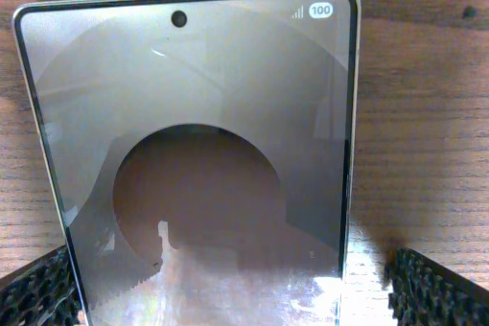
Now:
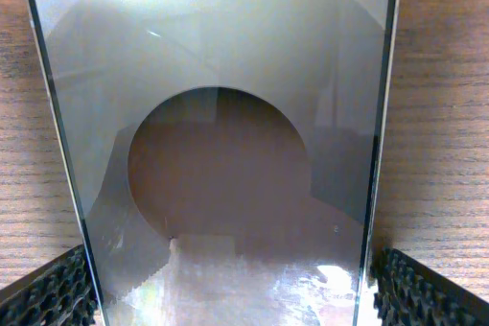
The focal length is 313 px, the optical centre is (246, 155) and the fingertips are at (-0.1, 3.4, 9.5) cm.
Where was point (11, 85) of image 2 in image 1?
[25, 118]
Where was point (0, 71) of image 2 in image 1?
[16, 105]
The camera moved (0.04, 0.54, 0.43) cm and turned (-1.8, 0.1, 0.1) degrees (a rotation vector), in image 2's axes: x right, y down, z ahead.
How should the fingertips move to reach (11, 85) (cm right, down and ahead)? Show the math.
Same point in image 1: (25, 118)
Lens distortion: small
With the camera's turn undone = (25, 118) rotated by (1.8, -0.1, -0.1) degrees = (23, 108)
Parallax in y = 108 − 85 = 23 px
Pixels from centre = 108 − 155 = -47 px
Depth = (focal length × move down − pixels from centre × move ahead) / parallax = (313 × 0.54 − (-47) × 0.43) / 23 = (169.02 − (-20.21)) / 23 = 189.23 / 23 = 8.2 cm
Right of the camera = (x − centre x) × depth / focal length = (11 − 246) × 8.2 / 313 = -6.2 cm
Down from the camera = (y − centre y) × depth / focal length = (85 − 155) × 8.2 / 313 = -1.8 cm
From the fingertips = (right, down, depth) − fingertips = (-6.2, -1.8, 8.2) − (-0.1, 3.4, 9.5) = (-6.1, -5.2, -1.3) cm
If I closed now, would that point be between the fingertips? no
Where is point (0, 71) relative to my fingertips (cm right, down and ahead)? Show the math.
Same point in image 1: (16, 105)
Lens distortion: small
With the camera's turn undone = (16, 105) rotated by (1.8, -0.1, -0.1) degrees = (14, 95)
Parallax in y = 95 − 71 = 24 px
Pixels from centre = 95 − 155 = -60 px
Depth = (focal length × move down − pixels from centre × move ahead) / parallax = (313 × 0.54 − (-60) × 0.43) / 24 = (169.02 − (-25.8)) / 24 = 194.82 / 24 = 8.1 cm
Right of the camera = (x − centre x) × depth / focal length = (0 − 246) × 8.1 / 313 = -6.4 cm
Down from the camera = (y − centre y) × depth / focal length = (71 − 155) × 8.1 / 313 = -2.2 cm
From the fingertips = (right, down, depth) − fingertips = (-6.4, -2.2, 8.1) − (-0.1, 3.4, 9.5) = (-6.3, -5.6, -1.4) cm
If I closed now, would that point be between the fingertips? no
